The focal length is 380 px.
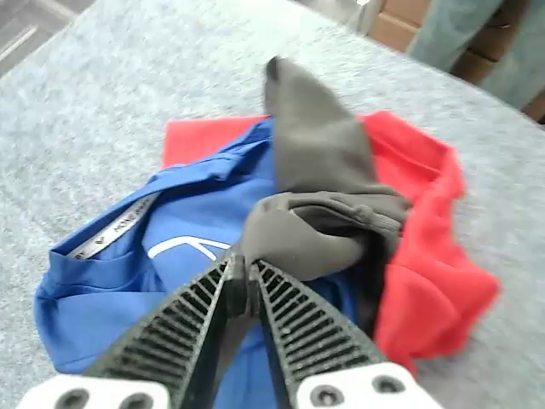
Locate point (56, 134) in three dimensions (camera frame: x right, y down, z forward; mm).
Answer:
(-203, -68, 364)

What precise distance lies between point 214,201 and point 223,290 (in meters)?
0.14

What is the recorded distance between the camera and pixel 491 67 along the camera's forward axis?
0.89 meters

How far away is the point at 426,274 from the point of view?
8.41 inches

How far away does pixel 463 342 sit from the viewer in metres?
0.26

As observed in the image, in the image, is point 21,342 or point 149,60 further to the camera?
point 149,60

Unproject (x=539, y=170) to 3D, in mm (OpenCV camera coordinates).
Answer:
(208, -28, 300)

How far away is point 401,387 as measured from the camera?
0.07 metres

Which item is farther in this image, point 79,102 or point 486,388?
point 79,102

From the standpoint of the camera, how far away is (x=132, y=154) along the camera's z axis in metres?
0.35

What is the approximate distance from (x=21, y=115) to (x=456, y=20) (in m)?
0.77

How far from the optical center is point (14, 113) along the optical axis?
38.0 cm

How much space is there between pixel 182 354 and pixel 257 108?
0.30 meters

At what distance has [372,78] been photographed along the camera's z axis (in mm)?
357

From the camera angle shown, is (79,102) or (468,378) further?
(79,102)

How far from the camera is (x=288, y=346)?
0.302ft

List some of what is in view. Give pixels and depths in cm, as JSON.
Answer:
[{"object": "grey shirt", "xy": [320, 170], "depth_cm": 22.8}, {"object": "blue shirt", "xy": [129, 289], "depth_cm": 26.4}]

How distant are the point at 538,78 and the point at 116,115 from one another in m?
0.78
